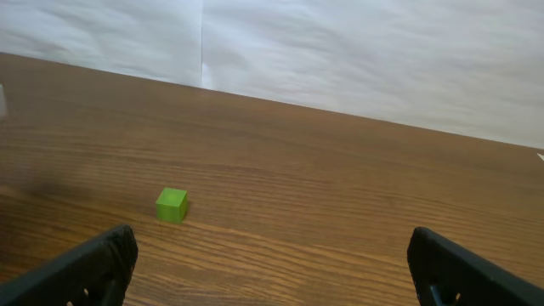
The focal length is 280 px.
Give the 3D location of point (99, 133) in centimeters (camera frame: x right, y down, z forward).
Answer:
(-27.1, -3.5, 43.6)

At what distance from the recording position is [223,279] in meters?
0.263

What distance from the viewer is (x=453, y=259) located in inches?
3.01

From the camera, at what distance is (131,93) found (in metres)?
0.572

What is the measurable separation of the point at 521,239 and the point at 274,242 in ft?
1.106

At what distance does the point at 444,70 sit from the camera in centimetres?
56.0

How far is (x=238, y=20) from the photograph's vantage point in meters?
0.557

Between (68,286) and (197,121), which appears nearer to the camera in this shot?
(68,286)

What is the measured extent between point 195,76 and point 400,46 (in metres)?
0.440

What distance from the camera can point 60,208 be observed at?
0.304m

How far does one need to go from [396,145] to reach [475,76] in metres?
0.221

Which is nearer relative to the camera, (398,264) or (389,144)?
(398,264)

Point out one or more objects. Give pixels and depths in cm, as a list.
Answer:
- white backdrop (357, 59): 57.1 cm
- green cube (172, 204): 30.4 cm

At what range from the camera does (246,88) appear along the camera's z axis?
63.5 cm

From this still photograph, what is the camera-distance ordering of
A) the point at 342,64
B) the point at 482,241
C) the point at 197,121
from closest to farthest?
the point at 482,241, the point at 197,121, the point at 342,64

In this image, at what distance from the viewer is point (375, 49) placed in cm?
55.5

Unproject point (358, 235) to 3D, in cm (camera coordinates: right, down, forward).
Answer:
(10.5, 9.5, 33.5)

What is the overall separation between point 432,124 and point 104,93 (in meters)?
0.705
